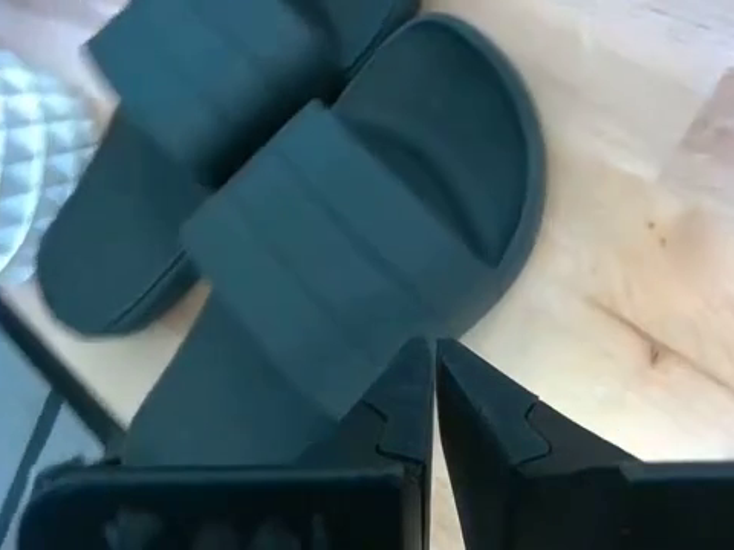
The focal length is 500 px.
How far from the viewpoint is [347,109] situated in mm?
188

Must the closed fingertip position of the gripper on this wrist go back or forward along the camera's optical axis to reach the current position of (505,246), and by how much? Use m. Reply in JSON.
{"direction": "forward", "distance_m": 0.055}

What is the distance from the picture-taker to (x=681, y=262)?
0.16 meters

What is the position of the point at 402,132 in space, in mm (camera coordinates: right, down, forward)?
(13, -51, 180)

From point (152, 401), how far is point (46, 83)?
0.18m

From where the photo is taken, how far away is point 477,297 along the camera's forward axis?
0.520ft

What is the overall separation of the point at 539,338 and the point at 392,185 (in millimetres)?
80

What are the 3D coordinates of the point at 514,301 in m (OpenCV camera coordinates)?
(0.055, 0.010, 0.186)

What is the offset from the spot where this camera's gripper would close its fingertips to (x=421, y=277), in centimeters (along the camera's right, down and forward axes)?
(0.0, -1.8, 4.3)

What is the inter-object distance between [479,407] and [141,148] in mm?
237

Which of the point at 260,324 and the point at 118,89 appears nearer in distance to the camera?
the point at 260,324

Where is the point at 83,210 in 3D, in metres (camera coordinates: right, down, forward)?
(-0.143, -0.033, 0.260)

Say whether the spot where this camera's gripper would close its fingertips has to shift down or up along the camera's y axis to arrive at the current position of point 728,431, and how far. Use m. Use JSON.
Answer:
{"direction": "down", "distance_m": 0.032}

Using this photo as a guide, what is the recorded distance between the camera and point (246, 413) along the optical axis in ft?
0.70

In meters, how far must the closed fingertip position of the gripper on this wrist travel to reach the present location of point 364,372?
0.05

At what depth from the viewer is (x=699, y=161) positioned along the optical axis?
0.16 m

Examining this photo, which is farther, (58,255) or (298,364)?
(58,255)

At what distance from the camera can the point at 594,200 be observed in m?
0.17

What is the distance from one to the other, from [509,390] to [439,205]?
10.5cm

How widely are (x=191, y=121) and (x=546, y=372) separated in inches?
6.18

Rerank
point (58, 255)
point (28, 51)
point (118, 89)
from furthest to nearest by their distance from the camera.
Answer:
1. point (28, 51)
2. point (58, 255)
3. point (118, 89)

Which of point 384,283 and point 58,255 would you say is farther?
point 58,255

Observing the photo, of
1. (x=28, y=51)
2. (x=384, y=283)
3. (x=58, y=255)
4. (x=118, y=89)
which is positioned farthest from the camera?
(x=28, y=51)

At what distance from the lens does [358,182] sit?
0.16m

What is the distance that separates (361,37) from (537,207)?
91 millimetres

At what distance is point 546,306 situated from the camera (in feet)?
0.59

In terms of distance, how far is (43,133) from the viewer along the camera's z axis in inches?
10.10
